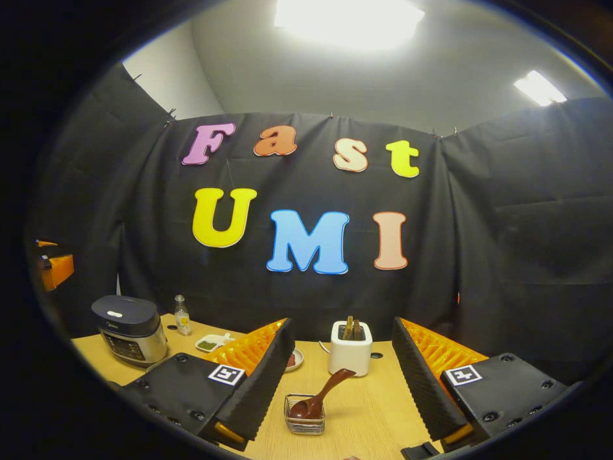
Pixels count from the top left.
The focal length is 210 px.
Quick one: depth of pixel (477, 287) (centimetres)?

around 64.6 centimetres

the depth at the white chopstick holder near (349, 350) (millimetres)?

around 472 millimetres

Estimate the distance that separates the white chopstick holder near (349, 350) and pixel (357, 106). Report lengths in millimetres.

around 2727 millimetres

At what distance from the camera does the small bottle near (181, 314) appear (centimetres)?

around 65.9 centimetres

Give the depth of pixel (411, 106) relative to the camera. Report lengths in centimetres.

around 177.1 centimetres

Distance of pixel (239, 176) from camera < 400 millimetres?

no

